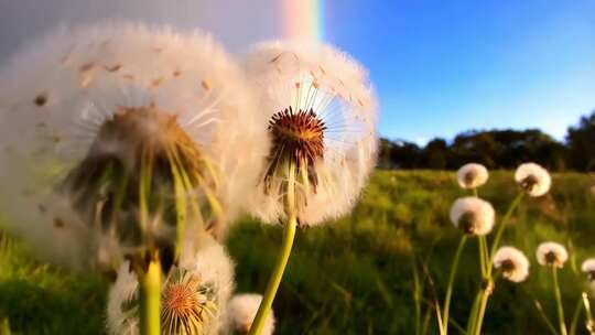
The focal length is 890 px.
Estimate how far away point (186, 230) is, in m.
0.152
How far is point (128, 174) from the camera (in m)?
0.150
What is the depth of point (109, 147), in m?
0.150
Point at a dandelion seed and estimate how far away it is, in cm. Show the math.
Pixel: (312, 130)
Edge pixels: (305, 46), (318, 223)
Span in pixels = sqrt((318 - 305)**2 + (223 - 46)**2) = 177 px
True span ~ 4.1 cm
Depth = focal length * true span / span in pixels = 890 * 4.1 / 177 = 20.6 cm
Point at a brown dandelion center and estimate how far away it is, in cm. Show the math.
Pixel: (131, 169)
Edge pixels: (127, 255), (151, 105)
Span in pixels = sqrt((151 - 127)**2 + (255 - 105)**2) = 152 px
True span ~ 2.6 cm
Depth = focal length * true span / span in pixels = 890 * 2.6 / 152 = 15.2 cm
